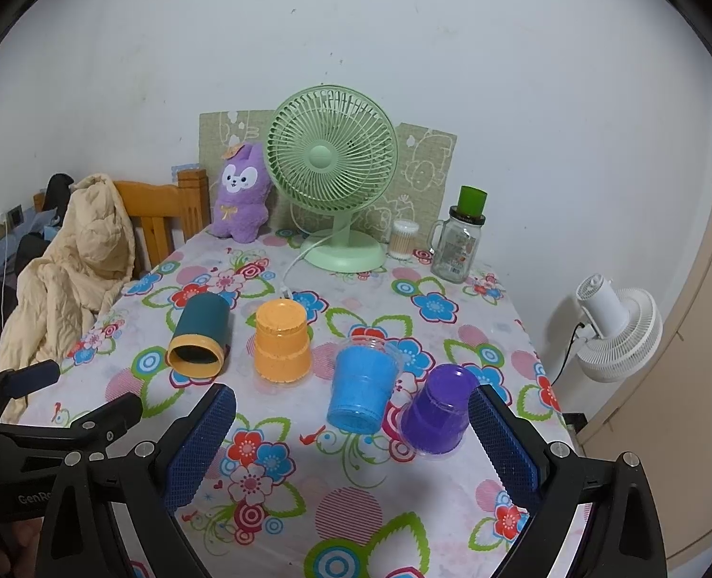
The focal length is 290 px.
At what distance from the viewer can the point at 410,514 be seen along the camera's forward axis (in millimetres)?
199

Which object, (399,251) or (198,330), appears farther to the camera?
(399,251)

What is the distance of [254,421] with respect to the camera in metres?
0.263

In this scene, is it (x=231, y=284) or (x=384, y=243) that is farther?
(x=384, y=243)

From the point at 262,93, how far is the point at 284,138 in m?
0.253

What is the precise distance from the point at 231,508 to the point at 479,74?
0.793 m

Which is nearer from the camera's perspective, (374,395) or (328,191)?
(374,395)

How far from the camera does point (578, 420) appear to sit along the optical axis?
971 mm

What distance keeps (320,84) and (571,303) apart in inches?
35.14

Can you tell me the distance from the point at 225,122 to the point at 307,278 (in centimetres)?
43.9

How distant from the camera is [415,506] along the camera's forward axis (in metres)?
0.206

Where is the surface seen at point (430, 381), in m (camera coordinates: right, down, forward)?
(0.066, 0.081, 0.241)

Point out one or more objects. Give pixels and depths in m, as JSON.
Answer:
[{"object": "blue cup", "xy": [363, 391], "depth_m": 0.256}, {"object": "orange cup", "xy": [281, 341], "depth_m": 0.278}, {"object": "purple cup", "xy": [442, 417], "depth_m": 0.227}]

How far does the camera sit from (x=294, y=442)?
25.2 centimetres

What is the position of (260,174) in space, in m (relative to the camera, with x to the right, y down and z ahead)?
(-0.198, -0.243, 0.556)

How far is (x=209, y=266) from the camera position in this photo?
0.503 meters

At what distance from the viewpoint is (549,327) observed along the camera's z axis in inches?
29.99

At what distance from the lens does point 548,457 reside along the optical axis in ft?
0.195
